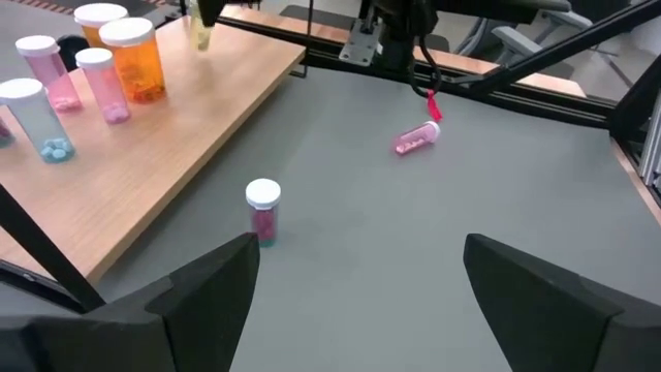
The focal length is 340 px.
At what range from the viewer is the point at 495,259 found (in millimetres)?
89

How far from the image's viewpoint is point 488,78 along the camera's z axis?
50.2 centimetres

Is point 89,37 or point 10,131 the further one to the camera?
point 89,37

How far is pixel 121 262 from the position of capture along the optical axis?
0.869 ft

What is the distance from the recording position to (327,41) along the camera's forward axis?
565 millimetres

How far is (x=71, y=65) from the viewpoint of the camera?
17.11 inches

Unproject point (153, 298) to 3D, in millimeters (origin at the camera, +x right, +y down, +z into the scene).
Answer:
(-35, 21, 64)

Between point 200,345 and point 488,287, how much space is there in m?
0.075

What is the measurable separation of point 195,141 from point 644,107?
1.970 feet

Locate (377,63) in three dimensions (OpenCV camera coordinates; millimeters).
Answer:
(69, -198, 526)

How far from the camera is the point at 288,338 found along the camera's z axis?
0.243 m

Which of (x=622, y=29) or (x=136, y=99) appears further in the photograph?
(x=622, y=29)

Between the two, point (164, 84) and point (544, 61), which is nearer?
point (164, 84)

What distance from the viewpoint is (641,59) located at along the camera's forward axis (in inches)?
122.26

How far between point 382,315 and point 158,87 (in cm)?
30.7

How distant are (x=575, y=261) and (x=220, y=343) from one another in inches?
14.48

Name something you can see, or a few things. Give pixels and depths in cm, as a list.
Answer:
- small pink bottle (262, 210): 25.6 cm

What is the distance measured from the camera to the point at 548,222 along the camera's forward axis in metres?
0.361
